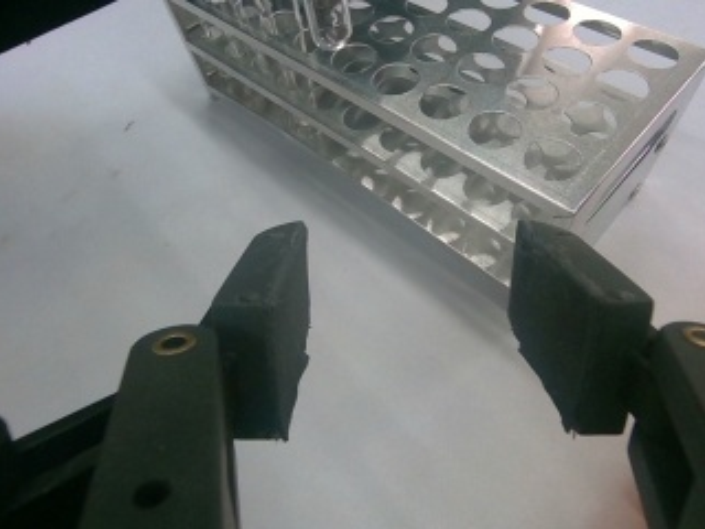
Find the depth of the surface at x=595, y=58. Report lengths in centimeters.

about 17.7 cm

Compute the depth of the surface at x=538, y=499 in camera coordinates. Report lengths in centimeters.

about 16.6 cm

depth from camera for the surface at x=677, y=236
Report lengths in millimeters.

about 215 mm

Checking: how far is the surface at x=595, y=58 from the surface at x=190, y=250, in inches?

about 8.0 in

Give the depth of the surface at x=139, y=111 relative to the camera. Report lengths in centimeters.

about 31.4 cm

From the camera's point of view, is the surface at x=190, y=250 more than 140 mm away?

yes

